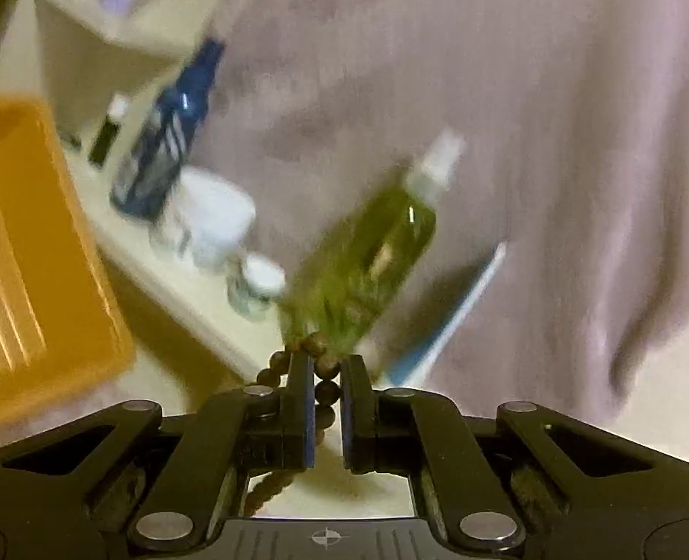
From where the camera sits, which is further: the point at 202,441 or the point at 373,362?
the point at 373,362

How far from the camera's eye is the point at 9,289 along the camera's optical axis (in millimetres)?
350

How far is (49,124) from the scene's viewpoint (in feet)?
1.194

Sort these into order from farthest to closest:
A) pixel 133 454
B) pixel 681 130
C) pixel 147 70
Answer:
pixel 147 70
pixel 681 130
pixel 133 454

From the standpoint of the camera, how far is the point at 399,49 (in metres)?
0.360

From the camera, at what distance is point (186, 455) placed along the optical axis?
0.072 meters

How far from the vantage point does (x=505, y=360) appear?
375mm

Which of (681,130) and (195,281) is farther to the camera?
(195,281)

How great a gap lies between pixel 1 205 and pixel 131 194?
106 millimetres

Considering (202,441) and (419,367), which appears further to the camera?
(419,367)

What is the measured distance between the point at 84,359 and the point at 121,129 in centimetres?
19.9

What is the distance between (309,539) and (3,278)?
0.381m

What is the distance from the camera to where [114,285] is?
0.482 meters

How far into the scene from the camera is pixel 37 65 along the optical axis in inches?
16.67

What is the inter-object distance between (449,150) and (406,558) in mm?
311

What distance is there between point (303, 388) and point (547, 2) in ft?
1.087

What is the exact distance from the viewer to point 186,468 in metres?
0.069

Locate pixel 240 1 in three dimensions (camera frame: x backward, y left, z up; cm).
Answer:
(-39.1, 8.2, 22.1)

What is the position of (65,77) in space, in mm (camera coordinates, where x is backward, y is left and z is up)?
(-459, 273, 194)

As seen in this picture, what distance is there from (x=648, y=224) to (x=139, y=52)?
1.455ft

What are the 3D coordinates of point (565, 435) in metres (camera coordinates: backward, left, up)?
(-0.079, -0.035, -0.025)

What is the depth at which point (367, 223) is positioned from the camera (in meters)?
0.354

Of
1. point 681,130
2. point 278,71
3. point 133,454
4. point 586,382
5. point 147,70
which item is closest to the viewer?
point 133,454
